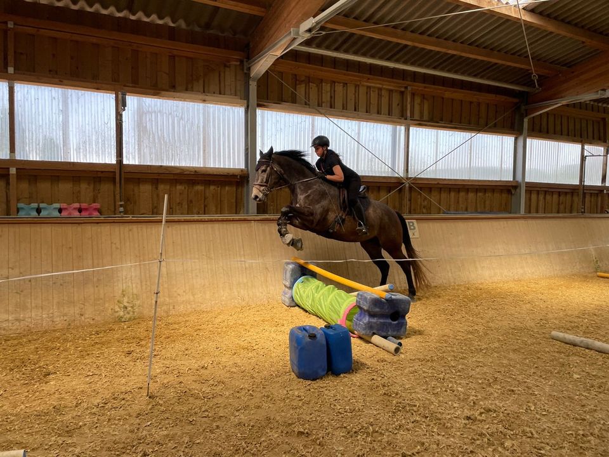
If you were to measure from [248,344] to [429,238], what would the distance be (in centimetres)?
409

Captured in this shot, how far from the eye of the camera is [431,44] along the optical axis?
7824 millimetres

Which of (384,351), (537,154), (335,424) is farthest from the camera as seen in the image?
(537,154)

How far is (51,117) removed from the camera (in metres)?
6.23

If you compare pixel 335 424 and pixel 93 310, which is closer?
pixel 335 424

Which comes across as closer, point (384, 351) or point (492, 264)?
point (384, 351)

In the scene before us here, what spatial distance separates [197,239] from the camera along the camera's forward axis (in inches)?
187

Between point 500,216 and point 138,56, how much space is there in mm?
7251

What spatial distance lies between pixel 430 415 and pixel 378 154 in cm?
742

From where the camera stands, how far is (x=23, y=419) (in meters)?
2.20

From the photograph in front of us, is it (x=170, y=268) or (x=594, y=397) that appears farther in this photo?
(x=170, y=268)

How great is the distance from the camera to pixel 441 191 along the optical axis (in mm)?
9828

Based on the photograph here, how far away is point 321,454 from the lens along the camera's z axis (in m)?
1.90

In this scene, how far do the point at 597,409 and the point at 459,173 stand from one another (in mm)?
8379

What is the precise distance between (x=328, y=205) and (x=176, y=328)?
88.0 inches

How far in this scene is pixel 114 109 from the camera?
6590 millimetres

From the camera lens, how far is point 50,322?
3.84 metres

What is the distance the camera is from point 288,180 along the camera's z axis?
15.4 feet

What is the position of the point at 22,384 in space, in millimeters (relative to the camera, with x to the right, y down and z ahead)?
(-1962, 1088, 2664)

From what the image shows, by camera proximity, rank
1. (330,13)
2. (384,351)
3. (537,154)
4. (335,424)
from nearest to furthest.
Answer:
(335,424) → (384,351) → (330,13) → (537,154)

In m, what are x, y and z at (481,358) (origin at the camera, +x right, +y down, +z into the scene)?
(1.49, 1.10, 3.23)

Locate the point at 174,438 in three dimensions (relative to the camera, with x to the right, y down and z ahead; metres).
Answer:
(-0.69, 1.11, 2.02)

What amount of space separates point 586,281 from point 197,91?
7834 millimetres
